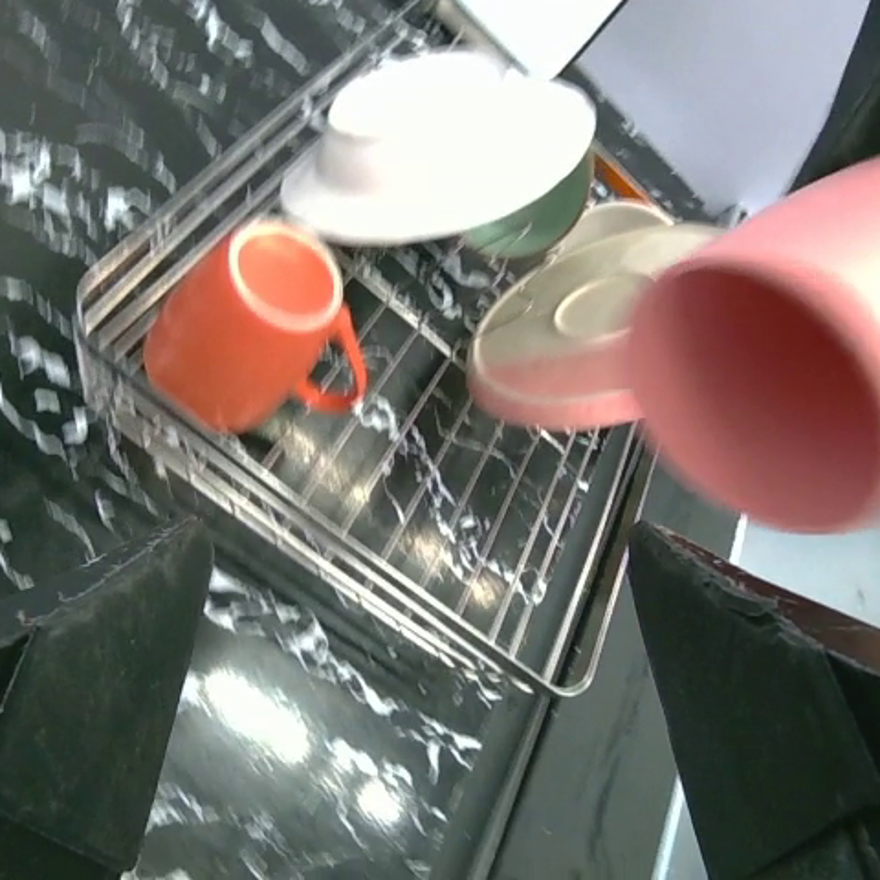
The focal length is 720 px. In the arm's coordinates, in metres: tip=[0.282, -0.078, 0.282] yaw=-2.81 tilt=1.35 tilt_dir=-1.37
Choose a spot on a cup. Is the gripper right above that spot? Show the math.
Cup: pixel (239, 338)
Spot straight below the gripper: (149, 683)
Gap right in the picture: about -0.007 m, ignoring height (the point only appears right of the landing spot because of the viewpoint)
Gap up in the picture: about 0.141 m
Picture right, in the arm's axes = (cos(yaw), sin(yaw)) = (cos(-2.81), sin(-2.81)) = (-0.946, -0.326)
Picture up, in the arm's axes = (-sin(yaw), cos(yaw)) = (0.326, -0.946)
Move = gap right * picture right + gap up * picture up = -0.007 * (-0.946, -0.326) + 0.141 * (0.326, -0.946) = (0.053, -0.131) m
Target = tip + move = (0.282, -0.078) + (0.053, -0.131) = (0.335, -0.209) m
Length of the move = sqrt(0.053^2 + (-0.131)^2) = 0.141 m
Lined up (within 0.02 m)? 0.141 >= 0.02, so no
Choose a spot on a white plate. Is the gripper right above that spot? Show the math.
White plate: pixel (479, 154)
Spot straight below the gripper: (149, 683)
Gap right in the picture: about 0.099 m
Gap up in the picture: about 0.277 m
Picture right, in the arm's axes = (cos(yaw), sin(yaw)) = (cos(-2.81), sin(-2.81)) = (-0.946, -0.326)
Picture up, in the arm's axes = (-sin(yaw), cos(yaw)) = (0.326, -0.946)
Move = gap right * picture right + gap up * picture up = 0.099 * (-0.946, -0.326) + 0.277 * (0.326, -0.946) = (-0.003, -0.294) m
Target = tip + move = (0.282, -0.078) + (-0.003, -0.294) = (0.279, -0.372) m
Length of the move = sqrt((-0.003)^2 + (-0.294)^2) = 0.294 m
Lined up (within 0.02 m)? 0.294 >= 0.02, so no
